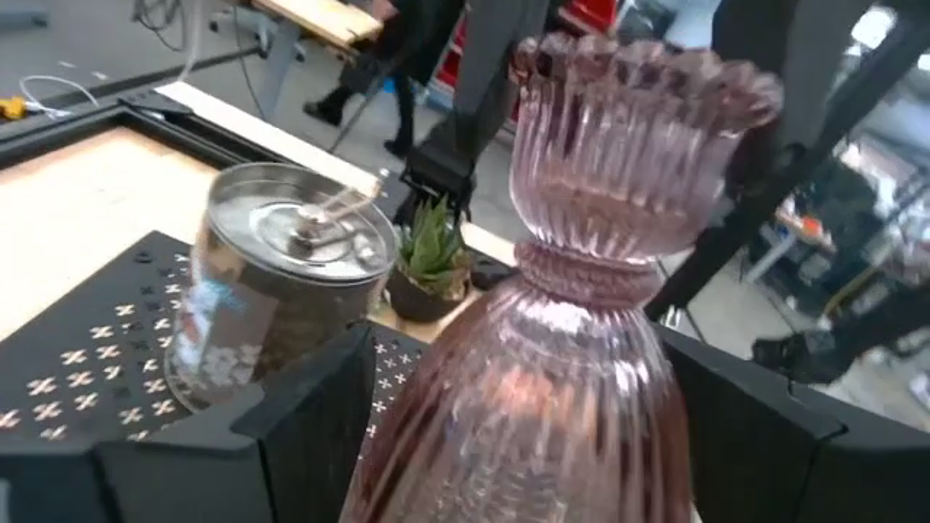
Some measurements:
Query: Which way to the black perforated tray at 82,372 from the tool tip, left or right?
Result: Left.
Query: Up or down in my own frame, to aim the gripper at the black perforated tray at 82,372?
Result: Down.
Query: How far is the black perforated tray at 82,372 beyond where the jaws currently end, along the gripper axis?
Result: 0.064 m.
